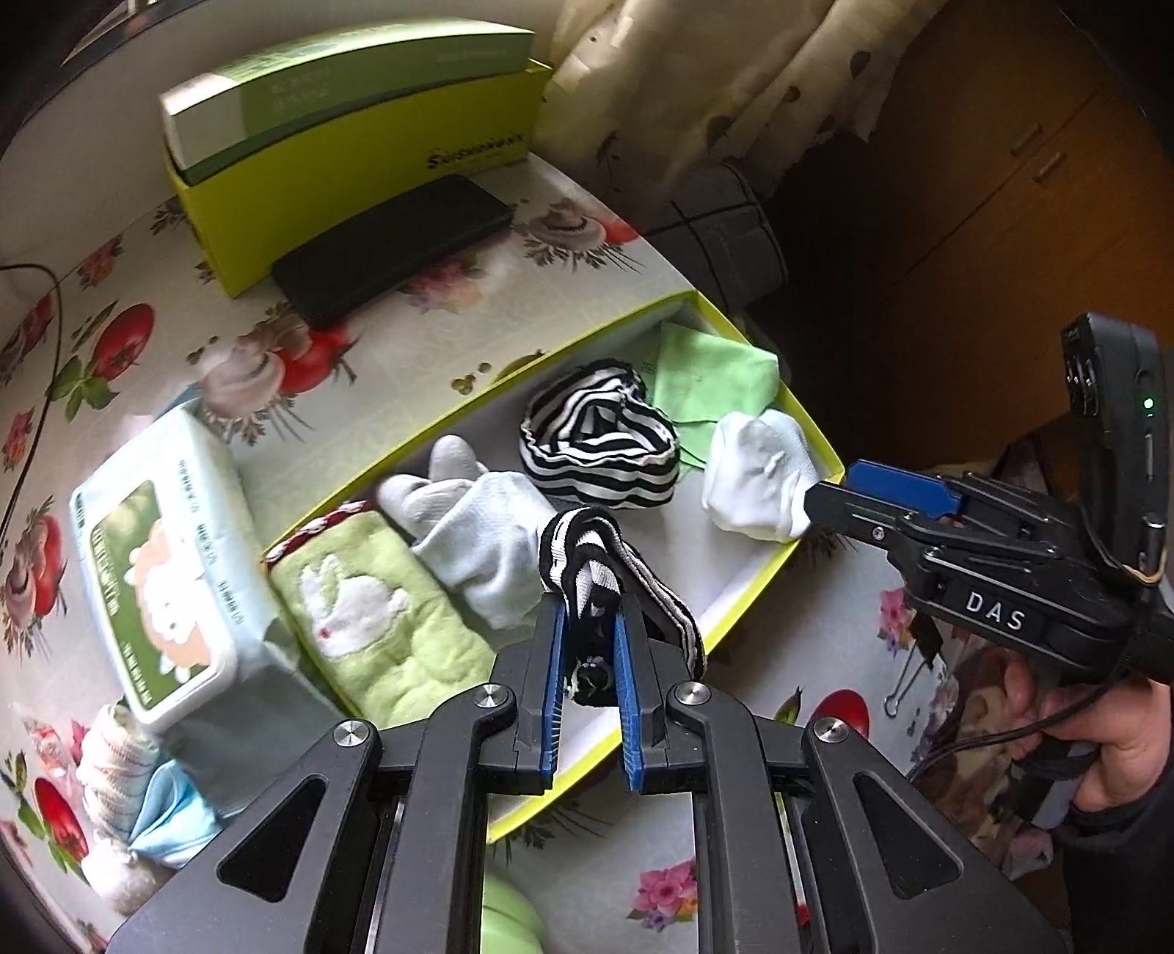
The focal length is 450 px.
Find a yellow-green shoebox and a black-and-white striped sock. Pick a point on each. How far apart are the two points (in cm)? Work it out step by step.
Yellow-green shoebox: pixel (250, 213), depth ≈ 17.2 cm
Black-and-white striped sock: pixel (596, 445), depth ≈ 20.5 cm
Gap in the image plane ≈ 24.8 cm
Depth gap = 20.5 - 17.2 = 3.3 cm
Total distance = √(gap in the image plane² + depth gap²) = √(24.8² + 3.3²) = 25.0 cm
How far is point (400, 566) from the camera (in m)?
0.165
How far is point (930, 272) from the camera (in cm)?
57.6
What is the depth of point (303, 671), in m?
0.134
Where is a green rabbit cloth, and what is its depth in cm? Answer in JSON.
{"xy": [389, 637], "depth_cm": 15.2}
